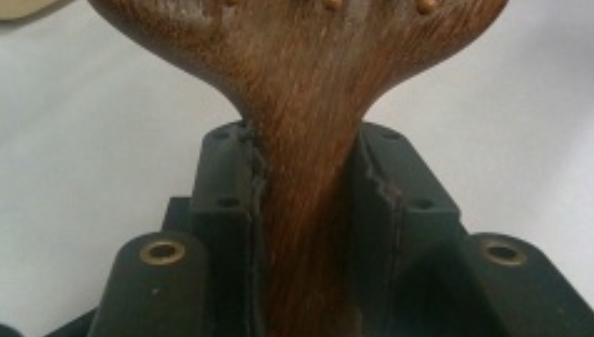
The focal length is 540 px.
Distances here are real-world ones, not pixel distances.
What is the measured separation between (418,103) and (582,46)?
10.8 cm

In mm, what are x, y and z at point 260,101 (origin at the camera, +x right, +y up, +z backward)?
(-6, 11, -86)

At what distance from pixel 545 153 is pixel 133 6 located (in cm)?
20.3

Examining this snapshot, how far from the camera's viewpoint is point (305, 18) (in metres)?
0.086

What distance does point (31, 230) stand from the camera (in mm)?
176

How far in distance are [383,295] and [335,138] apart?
27mm

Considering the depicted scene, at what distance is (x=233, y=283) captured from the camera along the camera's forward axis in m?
0.074

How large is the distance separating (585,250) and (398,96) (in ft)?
0.307

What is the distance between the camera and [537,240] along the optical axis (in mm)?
211

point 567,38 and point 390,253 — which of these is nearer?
point 390,253

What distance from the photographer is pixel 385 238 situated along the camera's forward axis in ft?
0.247

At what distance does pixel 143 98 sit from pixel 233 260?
0.159 m

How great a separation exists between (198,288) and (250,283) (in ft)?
0.043

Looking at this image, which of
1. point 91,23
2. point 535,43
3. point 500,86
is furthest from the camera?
point 535,43

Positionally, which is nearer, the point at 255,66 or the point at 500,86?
the point at 255,66

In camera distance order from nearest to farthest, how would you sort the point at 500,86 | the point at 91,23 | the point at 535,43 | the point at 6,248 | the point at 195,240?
the point at 195,240 → the point at 6,248 → the point at 91,23 → the point at 500,86 → the point at 535,43

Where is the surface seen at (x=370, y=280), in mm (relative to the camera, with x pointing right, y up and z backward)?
(10, -16, -80)

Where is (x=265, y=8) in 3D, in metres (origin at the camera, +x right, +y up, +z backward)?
(-0.005, 0.025, -0.085)

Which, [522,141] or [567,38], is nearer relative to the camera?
[522,141]

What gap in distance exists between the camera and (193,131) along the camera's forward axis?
0.212 m

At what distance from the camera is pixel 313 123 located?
0.289 ft

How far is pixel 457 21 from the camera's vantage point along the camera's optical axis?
9.0cm

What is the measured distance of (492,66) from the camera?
0.869 ft
